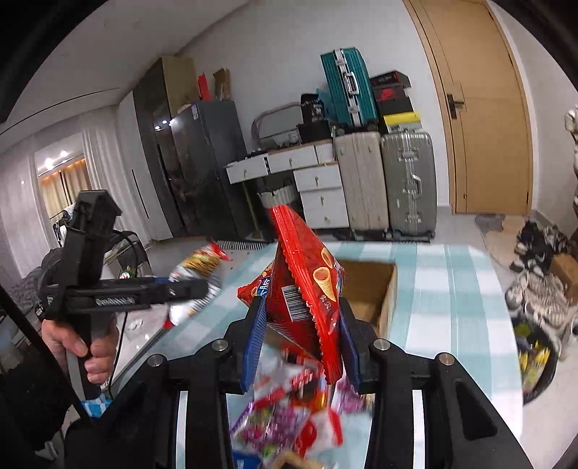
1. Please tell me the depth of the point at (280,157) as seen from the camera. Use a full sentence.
From where the picture was taken, the point at (280,157) is about 158.9 centimetres away.
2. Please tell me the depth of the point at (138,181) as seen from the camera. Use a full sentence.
From where the picture was taken, the point at (138,181) is about 251.8 centimetres away.
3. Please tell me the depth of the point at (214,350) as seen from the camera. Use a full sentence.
From where the picture was taken, the point at (214,350) is about 7.2 centimetres away.
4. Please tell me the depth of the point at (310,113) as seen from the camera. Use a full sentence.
From where the picture was taken, the point at (310,113) is about 138.9 centimetres away.
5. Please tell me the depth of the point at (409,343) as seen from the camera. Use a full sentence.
From where the picture was taken, the point at (409,343) is about 30.4 centimetres away.
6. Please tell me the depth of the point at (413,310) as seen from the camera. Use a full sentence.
From where the picture was taken, the point at (413,310) is about 36.3 centimetres away.
